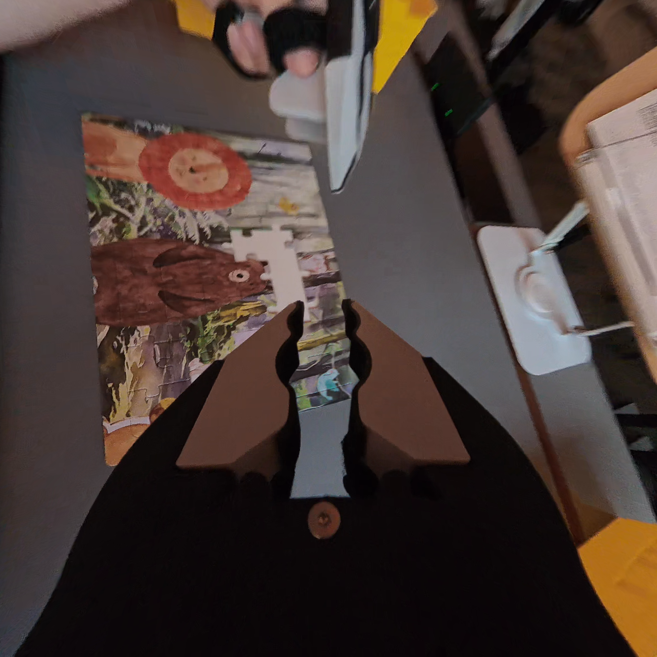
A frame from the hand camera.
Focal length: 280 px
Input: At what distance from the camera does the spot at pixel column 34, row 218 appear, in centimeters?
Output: 21.5 cm
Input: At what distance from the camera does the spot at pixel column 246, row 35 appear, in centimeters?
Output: 18.8 cm
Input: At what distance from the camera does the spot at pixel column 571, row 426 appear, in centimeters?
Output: 37.3 cm
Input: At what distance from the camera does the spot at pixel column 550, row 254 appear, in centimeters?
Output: 45.1 cm
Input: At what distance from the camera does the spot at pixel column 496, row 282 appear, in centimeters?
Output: 39.1 cm
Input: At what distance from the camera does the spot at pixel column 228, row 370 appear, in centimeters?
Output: 9.0 cm
